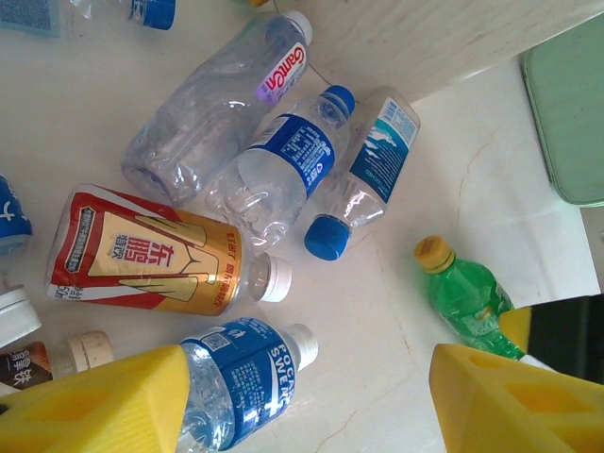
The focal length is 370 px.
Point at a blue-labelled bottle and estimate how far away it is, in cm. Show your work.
Location: (351, 198)
Edge pixels: (339, 164), (392, 191)
Size in the image = sqrt((392 - 339)^2 + (191 - 164)^2) = 59 px
Physical size: about 4.8 cm
Distance from the camera = focal length * physical size / size in the image = 370 * 4.8 / 59 = 30.1 cm
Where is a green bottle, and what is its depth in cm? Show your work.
Location: (466, 294)
Edge pixels: (420, 242), (521, 357)
Size in the image = sqrt((521 - 420)^2 + (357 - 242)^2) = 153 px
Physical size: about 14.4 cm
Distance from the camera = focal length * physical size / size in the image = 370 * 14.4 / 153 = 34.8 cm
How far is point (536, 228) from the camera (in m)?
0.501
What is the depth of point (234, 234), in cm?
22.0
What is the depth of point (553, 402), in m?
0.069
